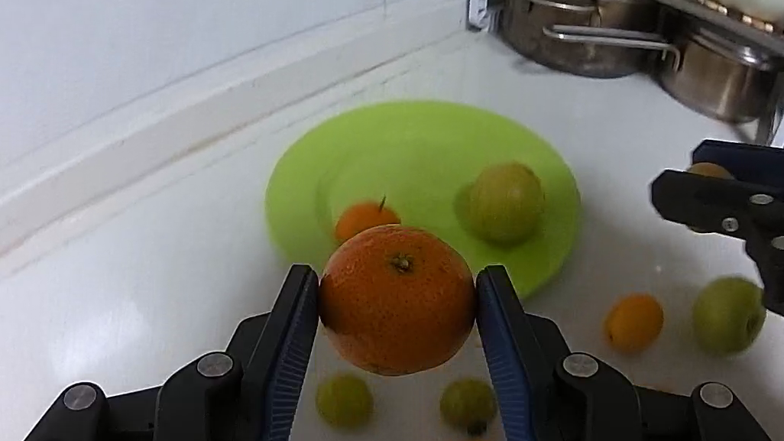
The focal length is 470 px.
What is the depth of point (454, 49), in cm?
55.2
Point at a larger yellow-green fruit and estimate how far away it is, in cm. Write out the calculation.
Position in the image: (506, 202)
Edge pixels: (464, 204), (545, 204)
Apparent span = 545 − 464 = 81 px
True span ≈ 5.2 cm
Distance = focal length × true span ÷ apparent span = 470 × 5.2 ÷ 81 = 30.2 cm
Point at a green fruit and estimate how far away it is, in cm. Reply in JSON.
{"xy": [730, 312], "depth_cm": 20.6}
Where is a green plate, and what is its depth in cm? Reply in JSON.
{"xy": [412, 154], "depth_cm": 37.9}
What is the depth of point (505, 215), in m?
0.280
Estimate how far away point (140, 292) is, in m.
0.270
